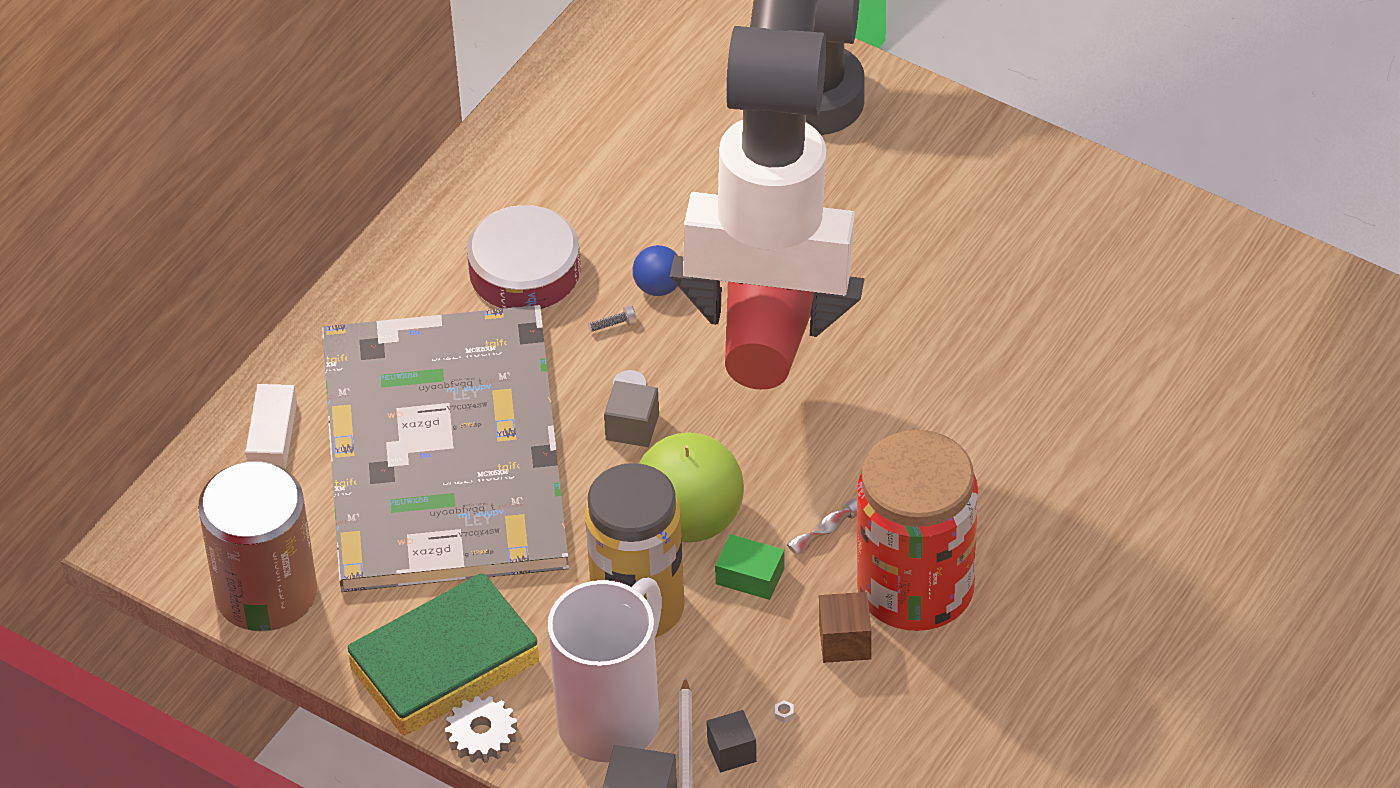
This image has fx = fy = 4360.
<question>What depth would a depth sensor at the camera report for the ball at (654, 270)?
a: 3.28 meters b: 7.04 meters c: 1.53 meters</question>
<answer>a: 3.28 meters</answer>
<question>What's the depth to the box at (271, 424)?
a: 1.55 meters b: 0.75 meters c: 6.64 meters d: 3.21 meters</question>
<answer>d: 3.21 meters</answer>
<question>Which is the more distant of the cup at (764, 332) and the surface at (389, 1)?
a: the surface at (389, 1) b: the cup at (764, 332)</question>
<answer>a: the surface at (389, 1)</answer>
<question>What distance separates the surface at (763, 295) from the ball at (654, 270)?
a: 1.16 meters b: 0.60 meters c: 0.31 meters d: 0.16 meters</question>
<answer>d: 0.16 meters</answer>
